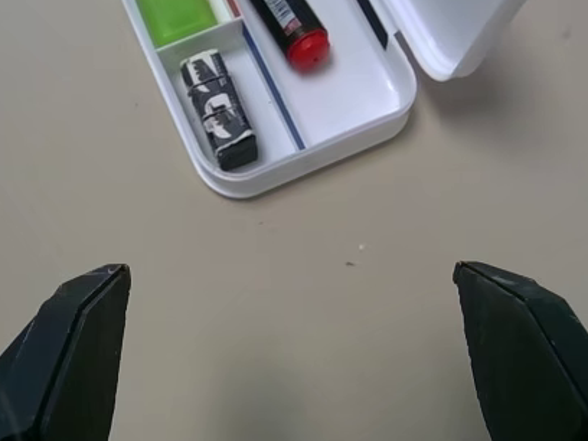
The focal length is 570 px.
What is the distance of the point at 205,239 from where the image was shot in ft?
0.678

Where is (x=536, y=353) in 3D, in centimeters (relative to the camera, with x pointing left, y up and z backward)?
(-3.8, -2.1, -9.1)

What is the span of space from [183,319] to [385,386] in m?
0.074

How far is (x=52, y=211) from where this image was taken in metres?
0.207

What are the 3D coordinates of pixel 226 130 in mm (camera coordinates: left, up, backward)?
(25, 32, -206)

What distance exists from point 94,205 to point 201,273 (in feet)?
0.159

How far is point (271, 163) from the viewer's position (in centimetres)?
20.4

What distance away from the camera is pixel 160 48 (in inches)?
8.62

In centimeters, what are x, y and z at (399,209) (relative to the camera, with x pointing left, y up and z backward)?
(-3.9, 0.4, -21.3)

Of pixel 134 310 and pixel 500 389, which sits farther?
pixel 134 310

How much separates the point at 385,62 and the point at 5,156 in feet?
0.495

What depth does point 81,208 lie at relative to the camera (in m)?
0.208

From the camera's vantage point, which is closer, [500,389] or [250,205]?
[500,389]

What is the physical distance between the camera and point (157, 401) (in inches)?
7.39

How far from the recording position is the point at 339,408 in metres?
0.190

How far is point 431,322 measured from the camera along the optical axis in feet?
0.660

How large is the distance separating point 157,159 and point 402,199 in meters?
0.094

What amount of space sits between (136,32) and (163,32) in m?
0.016

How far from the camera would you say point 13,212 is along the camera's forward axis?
20.6 cm

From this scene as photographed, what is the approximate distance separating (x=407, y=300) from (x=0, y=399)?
0.151 m
